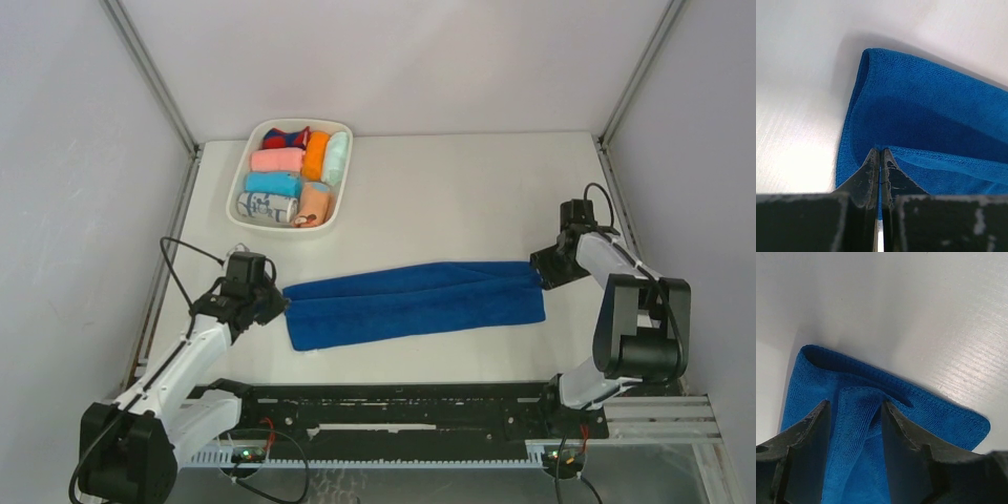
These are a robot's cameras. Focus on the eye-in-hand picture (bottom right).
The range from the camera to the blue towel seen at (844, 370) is 16 centimeters.
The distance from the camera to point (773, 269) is 13 centimeters.
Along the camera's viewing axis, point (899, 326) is 14 centimeters out.
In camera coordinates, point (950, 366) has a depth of 15 centimeters.
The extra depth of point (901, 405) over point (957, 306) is 4 centimeters.
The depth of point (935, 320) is 13 centimeters.
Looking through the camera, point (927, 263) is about 11 centimeters away.
